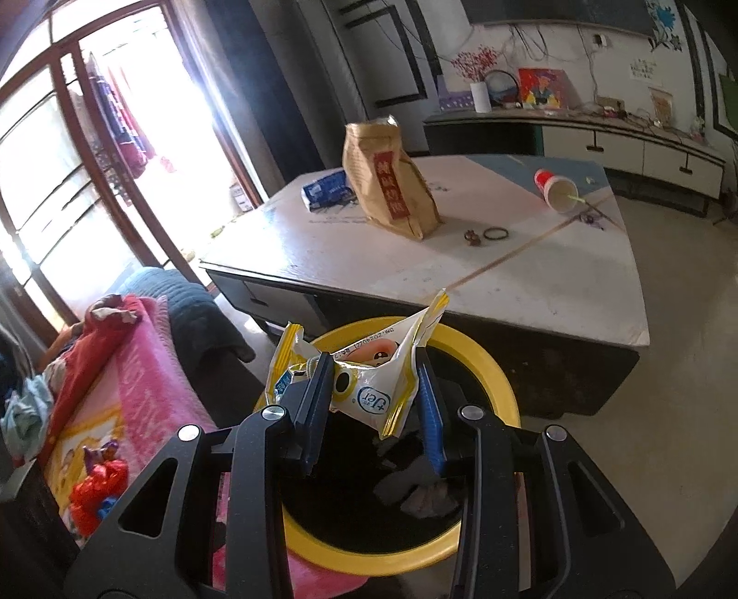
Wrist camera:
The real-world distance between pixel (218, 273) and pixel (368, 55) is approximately 190.5 centimetres.
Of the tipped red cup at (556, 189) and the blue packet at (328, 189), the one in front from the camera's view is the tipped red cup.
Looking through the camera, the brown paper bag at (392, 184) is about 50.5 centimetres away.
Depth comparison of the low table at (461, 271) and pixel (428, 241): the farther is pixel (428, 241).
